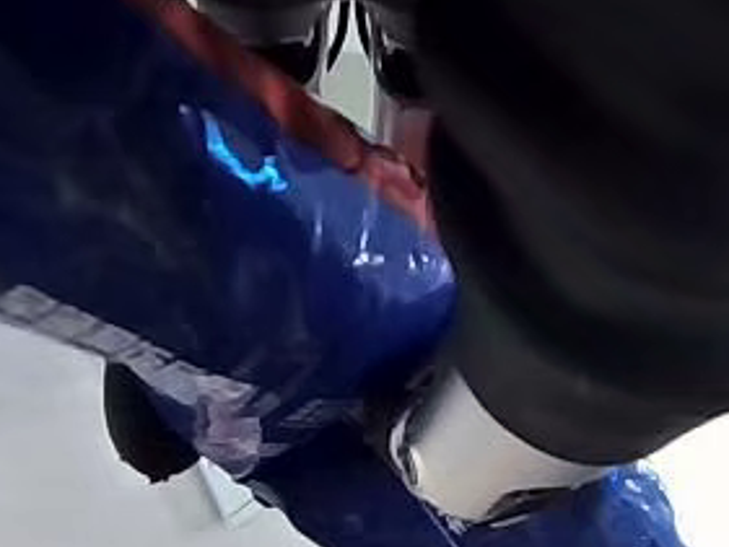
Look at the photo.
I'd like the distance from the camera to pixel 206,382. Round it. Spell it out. Four inches.
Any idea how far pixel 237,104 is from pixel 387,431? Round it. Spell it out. Two inches.
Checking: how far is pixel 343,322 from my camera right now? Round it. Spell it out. Four inches.
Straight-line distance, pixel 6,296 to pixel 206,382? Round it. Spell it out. One inch.
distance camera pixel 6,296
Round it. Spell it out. Three inches.
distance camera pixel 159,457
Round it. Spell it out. Five inches.
